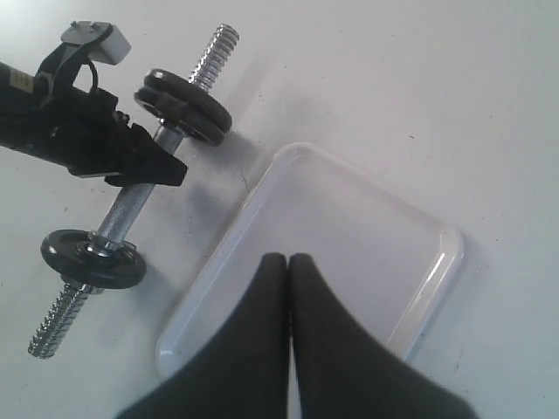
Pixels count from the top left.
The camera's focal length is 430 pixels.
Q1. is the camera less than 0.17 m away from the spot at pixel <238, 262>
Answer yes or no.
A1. No

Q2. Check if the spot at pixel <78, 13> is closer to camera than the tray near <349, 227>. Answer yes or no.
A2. No

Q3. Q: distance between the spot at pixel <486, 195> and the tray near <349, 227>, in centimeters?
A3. Straight line: 13.3 cm.

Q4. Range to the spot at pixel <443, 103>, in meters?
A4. About 0.450 m.

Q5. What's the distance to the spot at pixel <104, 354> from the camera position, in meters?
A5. 0.428 m or so.

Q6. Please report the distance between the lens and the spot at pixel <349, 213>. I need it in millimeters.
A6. The depth is 429 mm.

